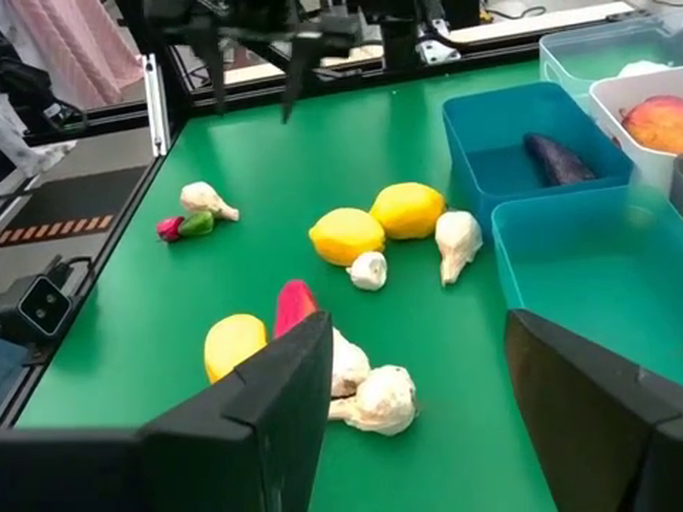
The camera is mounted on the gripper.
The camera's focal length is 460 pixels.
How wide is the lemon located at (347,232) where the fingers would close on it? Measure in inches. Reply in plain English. 2.3 inches or so.
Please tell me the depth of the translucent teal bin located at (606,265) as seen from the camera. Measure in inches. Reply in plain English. Around 14.9 inches.
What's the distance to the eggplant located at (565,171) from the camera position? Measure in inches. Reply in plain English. I'd say 17.1 inches.
